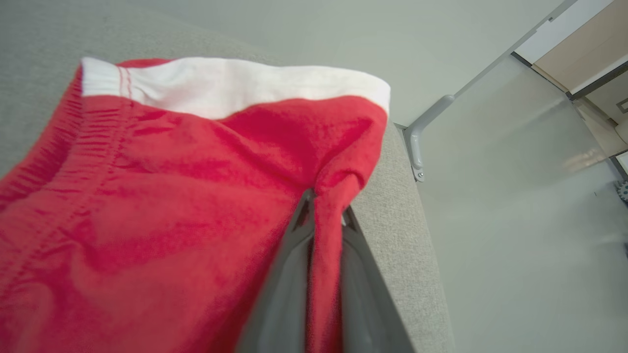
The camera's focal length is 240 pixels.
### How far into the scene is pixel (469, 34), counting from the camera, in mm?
about 540 mm

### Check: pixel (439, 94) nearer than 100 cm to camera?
yes

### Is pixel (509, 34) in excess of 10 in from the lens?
yes

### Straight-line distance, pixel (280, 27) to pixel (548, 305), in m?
about 1.365 m

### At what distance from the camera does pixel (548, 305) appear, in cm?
about 91.7 cm

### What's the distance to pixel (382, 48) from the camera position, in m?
about 0.565 m

